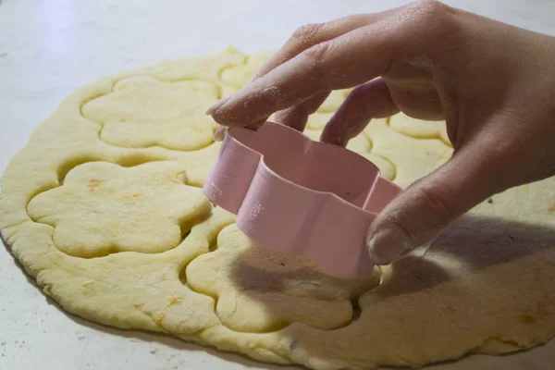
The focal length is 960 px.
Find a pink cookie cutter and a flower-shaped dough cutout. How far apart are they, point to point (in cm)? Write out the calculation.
Pink cookie cutter: at (300, 196), depth ~ 38.4 cm
Flower-shaped dough cutout: at (271, 288), depth ~ 41.5 cm
Gap across the image ~ 4.2 cm
Depth gap = 41.5 - 38.4 = 3.1 cm
Distance = sqrt(gap across the image**2 + depth gap**2) = sqrt(4.2**2 + 3.1**2) = 5.2 cm
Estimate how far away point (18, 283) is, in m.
0.427
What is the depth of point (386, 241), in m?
0.369
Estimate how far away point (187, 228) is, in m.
0.460
